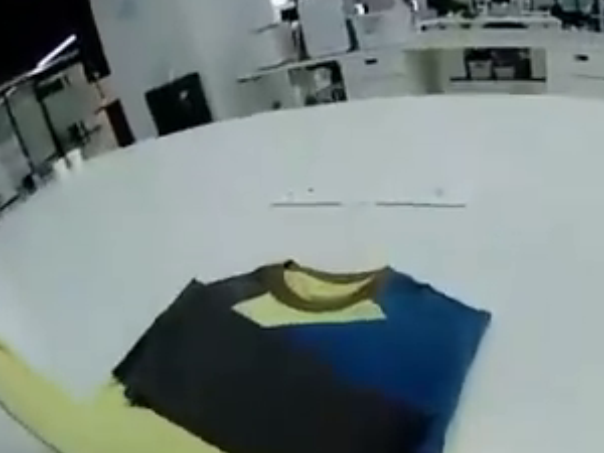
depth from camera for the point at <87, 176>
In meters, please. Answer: Roughly 1.45 m
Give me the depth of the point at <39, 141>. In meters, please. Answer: Roughly 5.44 m
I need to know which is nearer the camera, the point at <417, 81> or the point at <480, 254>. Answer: The point at <480, 254>
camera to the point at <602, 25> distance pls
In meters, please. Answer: Roughly 3.91 m
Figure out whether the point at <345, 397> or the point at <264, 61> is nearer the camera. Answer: The point at <345, 397>
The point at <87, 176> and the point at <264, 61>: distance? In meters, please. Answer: Roughly 1.57 m
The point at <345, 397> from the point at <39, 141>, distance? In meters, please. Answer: Roughly 6.70 m
